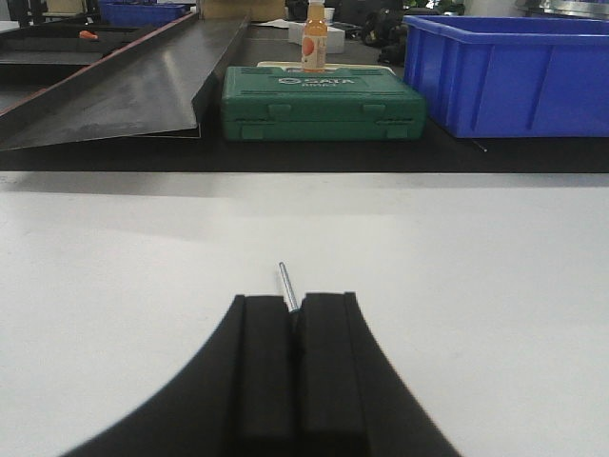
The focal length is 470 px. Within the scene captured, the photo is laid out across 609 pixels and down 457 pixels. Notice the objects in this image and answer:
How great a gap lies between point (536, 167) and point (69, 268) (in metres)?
0.72

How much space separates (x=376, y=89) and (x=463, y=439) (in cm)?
62.0

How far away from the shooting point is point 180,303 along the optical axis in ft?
1.50

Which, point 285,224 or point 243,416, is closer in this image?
point 243,416

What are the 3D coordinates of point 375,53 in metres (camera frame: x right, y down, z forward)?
(0.289, -0.554, 1.683)

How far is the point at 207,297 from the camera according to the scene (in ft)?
1.53

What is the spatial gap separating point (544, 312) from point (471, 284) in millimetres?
72

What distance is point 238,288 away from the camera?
483mm

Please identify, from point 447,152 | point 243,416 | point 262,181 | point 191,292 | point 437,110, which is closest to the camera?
point 243,416

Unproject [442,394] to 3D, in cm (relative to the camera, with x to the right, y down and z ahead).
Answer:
(11.5, 14.4, 36.6)

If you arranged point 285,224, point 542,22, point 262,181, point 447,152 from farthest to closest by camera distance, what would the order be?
1. point 542,22
2. point 447,152
3. point 262,181
4. point 285,224

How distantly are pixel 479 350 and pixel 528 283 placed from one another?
0.14m

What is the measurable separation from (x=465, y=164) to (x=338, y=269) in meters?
0.39

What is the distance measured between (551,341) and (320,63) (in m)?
0.93

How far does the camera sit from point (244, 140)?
0.77 meters

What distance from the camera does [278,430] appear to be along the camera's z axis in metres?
0.07

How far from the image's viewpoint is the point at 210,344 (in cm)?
9.6

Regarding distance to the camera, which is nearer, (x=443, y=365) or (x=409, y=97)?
(x=443, y=365)

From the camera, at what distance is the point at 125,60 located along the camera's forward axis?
1.29 m

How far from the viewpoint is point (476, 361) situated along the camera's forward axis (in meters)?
0.40

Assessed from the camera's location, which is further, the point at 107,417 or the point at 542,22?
the point at 542,22

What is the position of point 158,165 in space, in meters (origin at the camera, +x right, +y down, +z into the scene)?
(-0.219, -0.070, 0.758)

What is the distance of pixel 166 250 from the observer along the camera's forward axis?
54.4cm
